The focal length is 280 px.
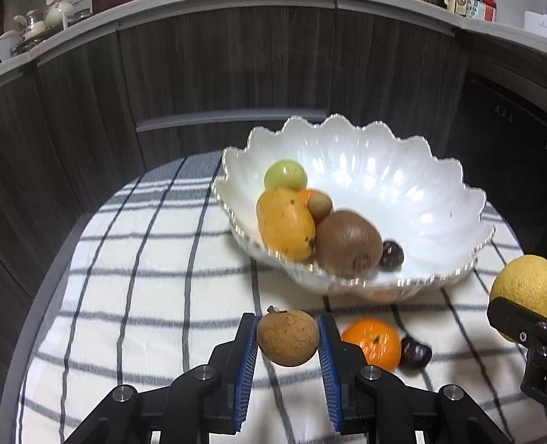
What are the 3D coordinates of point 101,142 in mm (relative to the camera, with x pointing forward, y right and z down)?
(781, -583, -285)

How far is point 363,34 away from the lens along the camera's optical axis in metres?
0.585

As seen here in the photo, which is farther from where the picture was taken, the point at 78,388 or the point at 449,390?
the point at 78,388

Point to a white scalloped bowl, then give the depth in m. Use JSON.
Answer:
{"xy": [424, 180], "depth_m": 0.313}

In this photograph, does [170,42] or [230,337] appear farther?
[170,42]

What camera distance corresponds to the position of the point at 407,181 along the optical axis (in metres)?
0.329

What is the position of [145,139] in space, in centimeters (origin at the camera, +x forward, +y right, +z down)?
(79.1, -41.0, -27.3)

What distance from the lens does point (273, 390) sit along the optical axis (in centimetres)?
17.0

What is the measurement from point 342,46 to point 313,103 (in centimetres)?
19.2

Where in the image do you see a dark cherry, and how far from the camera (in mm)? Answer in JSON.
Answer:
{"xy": [416, 352], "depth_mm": 166}

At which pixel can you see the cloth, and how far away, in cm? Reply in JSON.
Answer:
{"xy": [133, 287], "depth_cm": 23.8}

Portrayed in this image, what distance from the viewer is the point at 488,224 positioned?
203mm

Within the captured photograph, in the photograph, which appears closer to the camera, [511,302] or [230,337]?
[511,302]

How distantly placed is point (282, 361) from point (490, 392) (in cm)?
20.0

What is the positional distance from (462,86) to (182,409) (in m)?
0.930

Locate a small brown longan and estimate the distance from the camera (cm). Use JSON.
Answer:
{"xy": [287, 338], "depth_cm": 10.2}

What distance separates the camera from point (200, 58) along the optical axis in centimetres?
64.2

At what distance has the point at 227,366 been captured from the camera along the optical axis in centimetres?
7.6

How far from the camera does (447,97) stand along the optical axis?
670mm

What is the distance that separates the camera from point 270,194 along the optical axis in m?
0.249

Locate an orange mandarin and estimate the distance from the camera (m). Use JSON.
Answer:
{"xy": [373, 343], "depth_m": 0.160}

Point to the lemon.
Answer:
[525,284]
